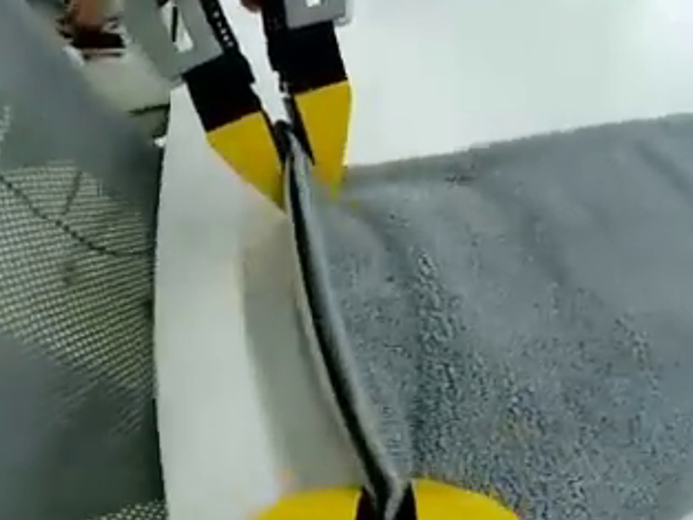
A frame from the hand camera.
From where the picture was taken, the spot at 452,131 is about 10.0in away.
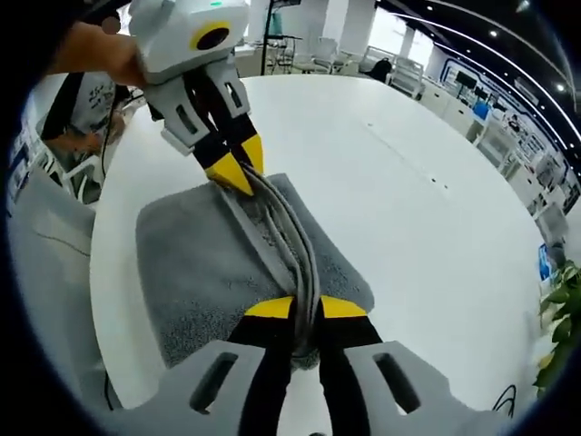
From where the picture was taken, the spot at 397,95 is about 27.4in away.
